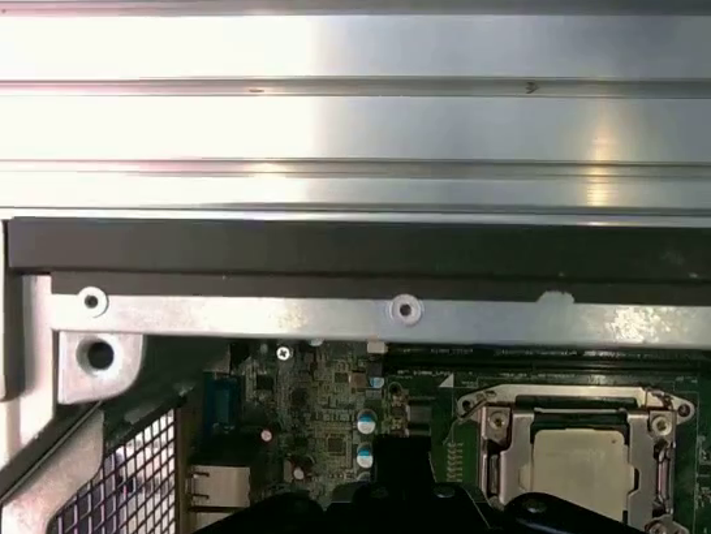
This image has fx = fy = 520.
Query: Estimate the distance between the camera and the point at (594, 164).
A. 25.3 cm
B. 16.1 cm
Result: A.
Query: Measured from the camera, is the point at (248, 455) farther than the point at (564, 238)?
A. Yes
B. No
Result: A.
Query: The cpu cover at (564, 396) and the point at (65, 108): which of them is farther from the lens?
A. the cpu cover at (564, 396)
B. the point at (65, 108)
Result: B.
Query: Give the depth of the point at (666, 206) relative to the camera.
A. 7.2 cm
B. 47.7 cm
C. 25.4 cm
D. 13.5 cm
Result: C.
